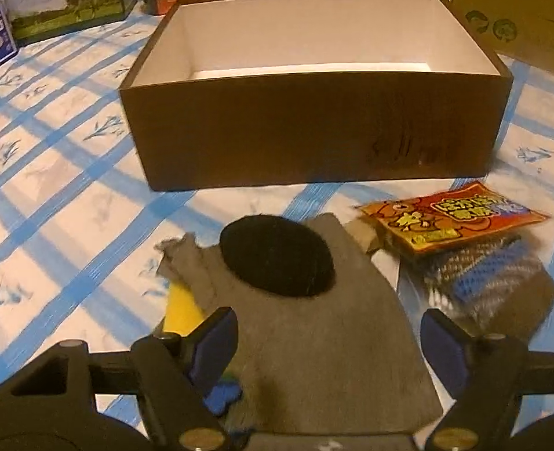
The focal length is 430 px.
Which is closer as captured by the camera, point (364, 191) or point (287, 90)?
point (287, 90)

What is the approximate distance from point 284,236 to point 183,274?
0.08 m

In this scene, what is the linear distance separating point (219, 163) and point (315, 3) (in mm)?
268

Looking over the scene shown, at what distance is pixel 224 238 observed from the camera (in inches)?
11.29

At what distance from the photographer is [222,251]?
279mm

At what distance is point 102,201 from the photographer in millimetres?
421

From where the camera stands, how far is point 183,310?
0.795 feet

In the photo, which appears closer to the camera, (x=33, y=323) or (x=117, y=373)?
(x=117, y=373)

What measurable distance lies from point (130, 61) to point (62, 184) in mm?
287

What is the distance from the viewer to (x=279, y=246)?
0.929 feet

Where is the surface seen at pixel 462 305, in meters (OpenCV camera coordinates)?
(0.125, 0.055, 0.272)

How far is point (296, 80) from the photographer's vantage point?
0.33 m

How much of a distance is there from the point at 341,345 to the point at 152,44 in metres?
0.35

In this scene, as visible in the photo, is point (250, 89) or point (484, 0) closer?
point (250, 89)

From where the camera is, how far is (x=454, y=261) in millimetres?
282

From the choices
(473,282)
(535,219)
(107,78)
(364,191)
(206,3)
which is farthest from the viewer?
(107,78)

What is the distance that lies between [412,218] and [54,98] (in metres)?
0.56

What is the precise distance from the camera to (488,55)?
1.164ft

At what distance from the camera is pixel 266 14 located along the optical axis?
512 mm

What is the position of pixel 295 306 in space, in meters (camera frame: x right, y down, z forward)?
(0.010, 0.047, 0.250)

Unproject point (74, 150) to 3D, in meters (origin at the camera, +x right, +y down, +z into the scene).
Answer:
(-0.252, -0.089, 0.487)

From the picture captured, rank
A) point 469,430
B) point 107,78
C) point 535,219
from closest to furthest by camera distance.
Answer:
point 469,430, point 535,219, point 107,78

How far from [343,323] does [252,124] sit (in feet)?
0.62
